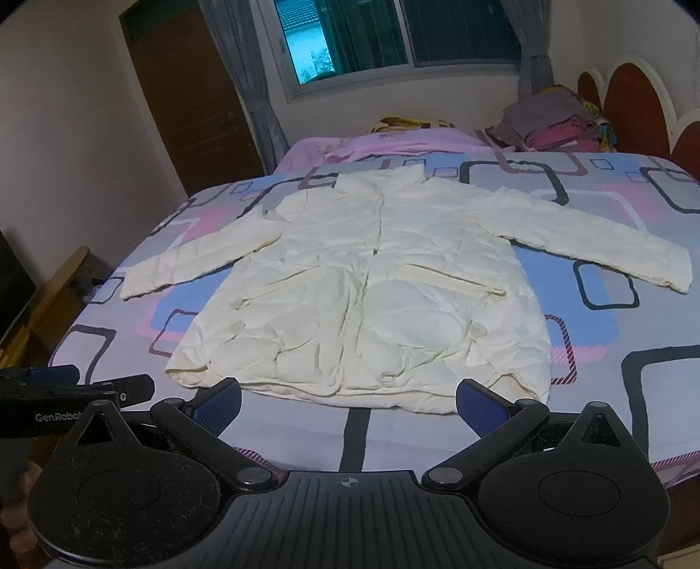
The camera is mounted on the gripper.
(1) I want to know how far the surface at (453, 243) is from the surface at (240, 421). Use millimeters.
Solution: 411 millimeters
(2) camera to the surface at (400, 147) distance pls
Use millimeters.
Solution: 1019 millimeters
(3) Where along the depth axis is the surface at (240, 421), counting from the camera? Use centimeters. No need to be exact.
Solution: 38 centimeters
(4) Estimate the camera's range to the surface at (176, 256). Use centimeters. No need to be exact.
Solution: 73 centimeters
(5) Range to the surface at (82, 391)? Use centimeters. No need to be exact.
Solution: 13 centimeters
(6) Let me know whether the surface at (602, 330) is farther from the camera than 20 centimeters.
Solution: yes
